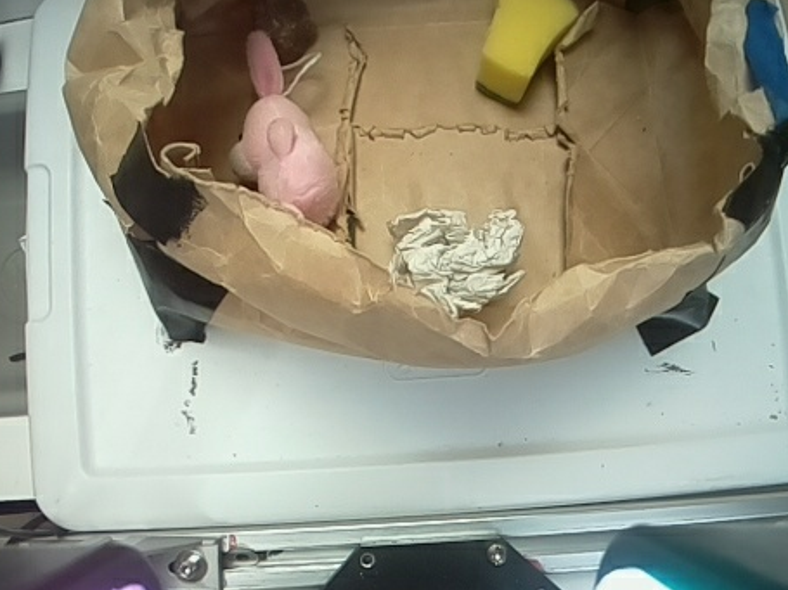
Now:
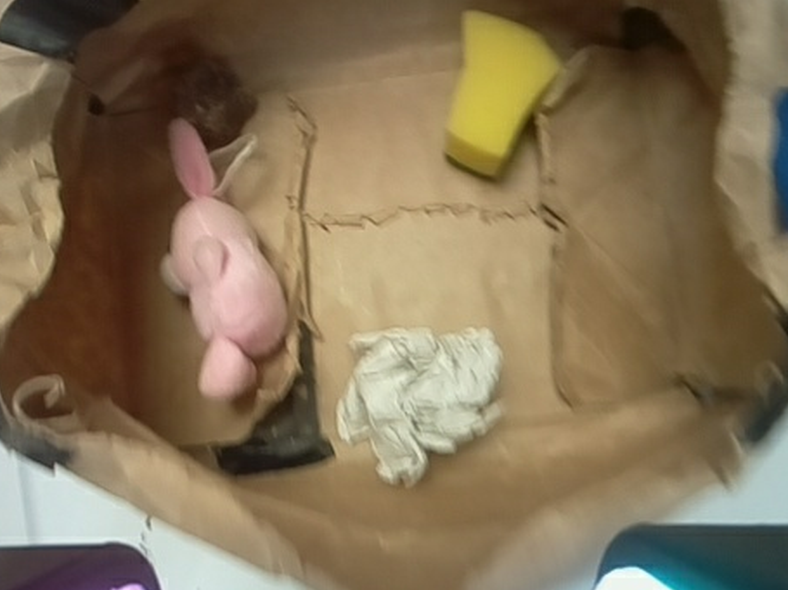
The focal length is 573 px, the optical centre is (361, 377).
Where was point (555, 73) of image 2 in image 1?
[572, 19]
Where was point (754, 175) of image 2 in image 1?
[733, 56]
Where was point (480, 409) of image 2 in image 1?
[506, 274]
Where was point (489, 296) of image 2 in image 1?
[510, 202]
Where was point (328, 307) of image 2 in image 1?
[370, 202]
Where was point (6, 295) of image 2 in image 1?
[144, 96]
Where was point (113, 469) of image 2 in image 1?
[236, 220]
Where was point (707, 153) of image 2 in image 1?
[694, 93]
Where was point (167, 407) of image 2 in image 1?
hidden
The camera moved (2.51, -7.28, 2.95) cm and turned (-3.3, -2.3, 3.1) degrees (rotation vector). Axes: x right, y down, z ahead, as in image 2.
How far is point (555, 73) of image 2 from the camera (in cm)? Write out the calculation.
Match in image 1: (572, 19)
Lens distortion: too large to triangulate
Depth ≈ 21.8 cm
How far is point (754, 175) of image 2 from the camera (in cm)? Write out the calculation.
Match in image 1: (733, 56)
Lens distortion: too large to triangulate
Depth ≈ 13.5 cm
